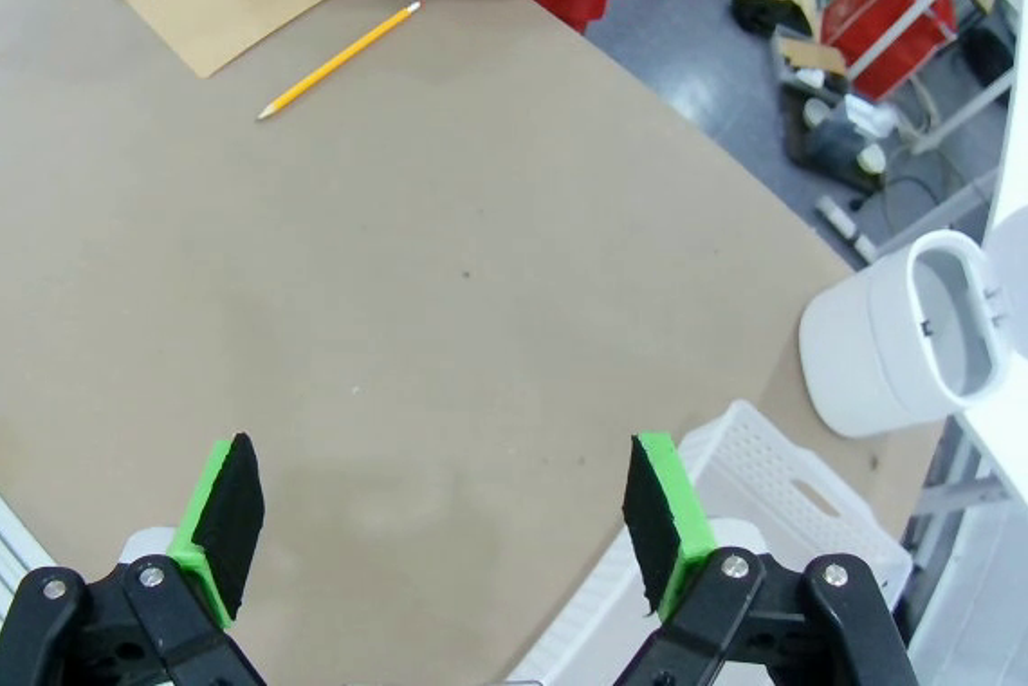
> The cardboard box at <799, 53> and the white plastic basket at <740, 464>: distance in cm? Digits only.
179.8
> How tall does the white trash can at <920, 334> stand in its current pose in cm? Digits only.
13.5
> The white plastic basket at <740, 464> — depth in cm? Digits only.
41.8
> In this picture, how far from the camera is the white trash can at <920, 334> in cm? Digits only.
36.1
